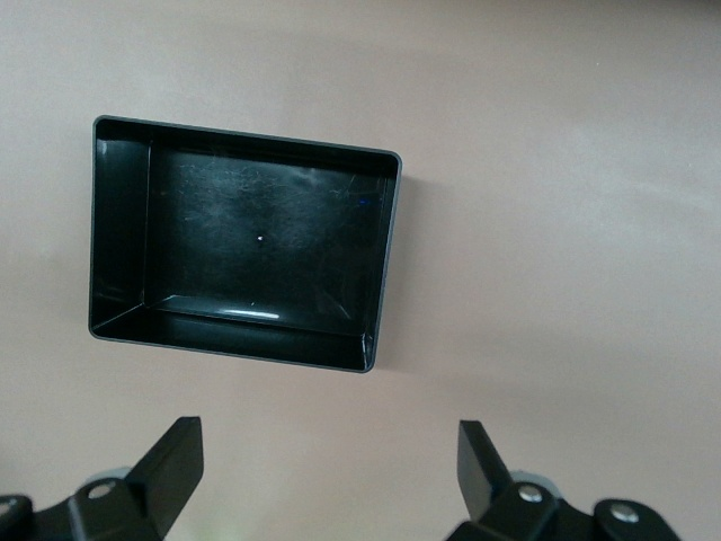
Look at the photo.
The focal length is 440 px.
distance from camera to the spot at (605, 253) in cm? Digits only.
=> 55.9
Quick one: the spot at (123, 151) nearer the lens than the spot at (139, 450)? True or false?
=> true
Depth estimate for the spot at (473, 256), please. Use cm. Digits only.
=> 56.3
The spot at (495, 178) is how far from the camera in cm? Digits only.
=> 54.7
What distance separates the spot at (311, 228) from the spot at (473, 256) in cm? Digits only.
=> 21.2
Compute the depth of the spot at (311, 228) in camera coordinates. Use cm. Digits only.
=> 56.2
From the viewpoint of this shot, is the spot at (9, 231) under 90 centimeters away? True or false?
=> true
